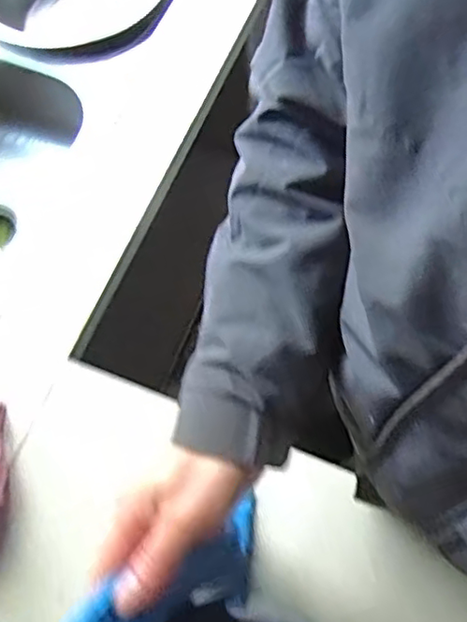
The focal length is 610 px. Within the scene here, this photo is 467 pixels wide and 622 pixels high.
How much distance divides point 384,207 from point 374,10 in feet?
0.26

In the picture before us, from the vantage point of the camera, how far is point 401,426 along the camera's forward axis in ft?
1.09

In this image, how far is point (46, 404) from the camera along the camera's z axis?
618 millimetres

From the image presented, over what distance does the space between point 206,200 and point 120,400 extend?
0.38 meters

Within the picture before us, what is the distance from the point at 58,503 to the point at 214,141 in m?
0.53

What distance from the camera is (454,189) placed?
0.698ft

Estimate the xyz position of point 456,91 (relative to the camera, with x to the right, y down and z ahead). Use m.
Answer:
(0.076, -0.075, 0.198)

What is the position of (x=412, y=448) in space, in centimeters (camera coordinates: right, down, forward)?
(9.4, 6.9, 33.8)

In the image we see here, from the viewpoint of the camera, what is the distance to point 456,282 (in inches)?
9.12

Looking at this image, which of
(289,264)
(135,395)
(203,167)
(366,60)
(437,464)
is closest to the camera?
(366,60)

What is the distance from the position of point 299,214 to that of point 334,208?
2.2cm

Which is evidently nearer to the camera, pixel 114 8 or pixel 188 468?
pixel 188 468

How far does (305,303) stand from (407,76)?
178 millimetres

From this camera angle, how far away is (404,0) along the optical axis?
0.637ft

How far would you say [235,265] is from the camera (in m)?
0.39

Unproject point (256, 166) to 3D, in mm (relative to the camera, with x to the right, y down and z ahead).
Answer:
(15, -94, 382)

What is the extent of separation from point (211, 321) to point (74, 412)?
0.901ft

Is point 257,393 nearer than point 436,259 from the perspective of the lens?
No

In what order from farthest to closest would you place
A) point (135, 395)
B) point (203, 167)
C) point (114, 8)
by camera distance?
1. point (114, 8)
2. point (203, 167)
3. point (135, 395)

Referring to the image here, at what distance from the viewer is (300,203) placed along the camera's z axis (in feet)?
1.22

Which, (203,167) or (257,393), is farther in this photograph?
(203,167)

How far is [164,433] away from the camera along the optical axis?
23.45 inches

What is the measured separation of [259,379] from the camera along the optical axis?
1.229 ft
